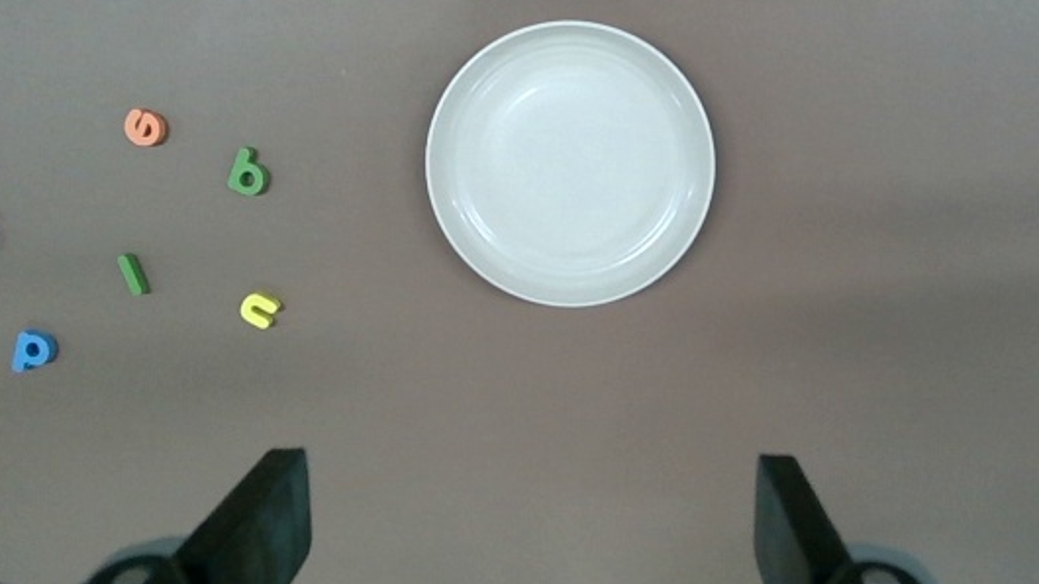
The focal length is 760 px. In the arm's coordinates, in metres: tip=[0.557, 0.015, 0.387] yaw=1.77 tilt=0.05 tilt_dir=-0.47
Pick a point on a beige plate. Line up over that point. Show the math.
Beige plate: at (571, 165)
Going straight down, the gripper lands at: (585, 195)
Error right in the image ≈ -0.009 m
Error up in the image ≈ 0.022 m
Image right, in the arm's axes = (cos(yaw), sin(yaw)) = (cos(1.77), sin(1.77)) = (-0.198, 0.980)
Image up, in the arm's axes = (-sin(yaw), cos(yaw)) = (-0.980, -0.198)
Move = error right · image right + error up · image up = -0.009 · (-0.198, 0.980) + 0.022 · (-0.980, -0.198) = (-0.020, -0.013) m
Goal = tip + move = (0.557, 0.015) + (-0.020, -0.013) = (0.537, 0.002) m
Length of the move = √((-0.020)² + (-0.013)²) = 0.024 m
Lined up to begin with (within 0.02 m)? 0.024 ≥ 0.02, so no
